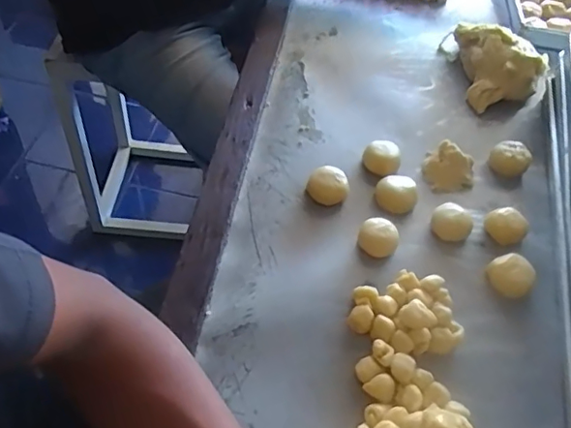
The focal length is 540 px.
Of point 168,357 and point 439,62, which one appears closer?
point 168,357

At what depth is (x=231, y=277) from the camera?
0.479 m

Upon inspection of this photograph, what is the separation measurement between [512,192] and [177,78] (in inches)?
18.25

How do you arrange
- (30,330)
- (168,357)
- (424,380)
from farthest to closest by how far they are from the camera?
(424,380)
(168,357)
(30,330)

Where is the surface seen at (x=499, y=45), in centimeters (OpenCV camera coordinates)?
(25.3, -19.9, 64.1)

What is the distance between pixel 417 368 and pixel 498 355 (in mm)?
83

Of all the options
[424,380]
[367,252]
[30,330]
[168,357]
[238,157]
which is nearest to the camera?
[30,330]

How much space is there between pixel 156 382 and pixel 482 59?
527 millimetres

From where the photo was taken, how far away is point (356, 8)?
0.762 m

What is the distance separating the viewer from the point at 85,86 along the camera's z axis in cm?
150.0

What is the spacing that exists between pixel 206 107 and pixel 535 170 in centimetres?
43.2

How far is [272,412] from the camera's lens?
41.5cm

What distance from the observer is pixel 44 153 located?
1426 mm

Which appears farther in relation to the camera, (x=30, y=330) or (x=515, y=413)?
(x=515, y=413)

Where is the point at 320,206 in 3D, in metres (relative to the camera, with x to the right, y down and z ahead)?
(0.035, -0.007, 0.540)

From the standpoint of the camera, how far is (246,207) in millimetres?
527

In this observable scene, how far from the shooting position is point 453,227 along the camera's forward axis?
0.523 m

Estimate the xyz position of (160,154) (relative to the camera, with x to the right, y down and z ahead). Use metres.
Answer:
(-0.332, -0.158, 1.438)

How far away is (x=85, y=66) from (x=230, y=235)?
55.4cm

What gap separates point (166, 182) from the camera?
1.429 metres

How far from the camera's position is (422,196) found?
57.5 centimetres

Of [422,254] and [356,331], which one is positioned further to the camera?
[422,254]

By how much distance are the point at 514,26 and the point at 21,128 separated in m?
1.391
